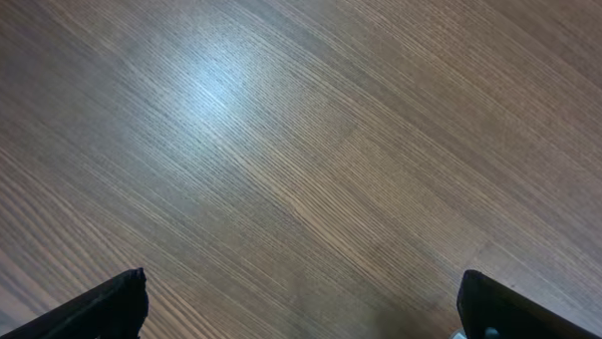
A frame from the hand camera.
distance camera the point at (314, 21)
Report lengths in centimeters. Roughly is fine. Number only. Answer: 31
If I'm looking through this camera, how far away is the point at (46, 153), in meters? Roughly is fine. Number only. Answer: 0.30
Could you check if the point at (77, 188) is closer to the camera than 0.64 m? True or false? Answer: true
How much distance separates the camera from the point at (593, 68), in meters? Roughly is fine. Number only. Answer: 0.32
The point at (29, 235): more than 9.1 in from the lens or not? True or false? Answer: true
